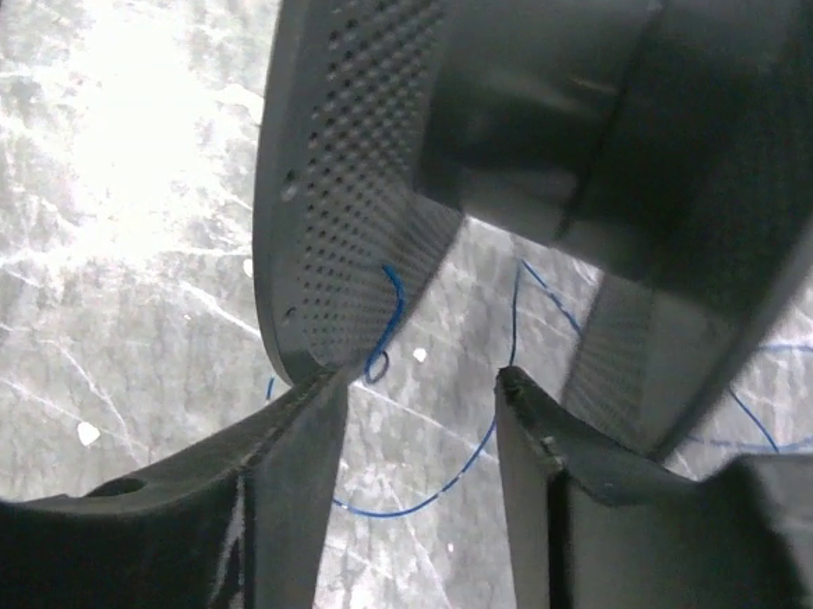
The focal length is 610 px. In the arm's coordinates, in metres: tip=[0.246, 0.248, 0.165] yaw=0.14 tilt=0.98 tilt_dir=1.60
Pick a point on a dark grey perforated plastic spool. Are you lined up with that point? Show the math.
Dark grey perforated plastic spool: at (346, 220)
Where the gripper would land if lowered straight down: (379, 374)
Error right in the picture ≈ -0.018 m
Error up in the picture ≈ 0.029 m
Picture right, in the arm's axes = (cos(yaw), sin(yaw)) = (cos(0.14), sin(0.14)) = (0.990, 0.140)
Picture up, in the arm's axes = (-sin(yaw), cos(yaw)) = (-0.140, 0.990)
Move = error right × picture right + error up × picture up = -0.018 × (0.990, 0.140) + 0.029 × (-0.140, 0.990) = (-0.022, 0.026) m
New position = tip + move = (0.246, 0.248) + (-0.022, 0.026) = (0.224, 0.274) m
Distance to move = √((-0.022)² + 0.026²) = 0.034 m
Lined up (within 0.02 m)? 0.034 ≥ 0.02, so no
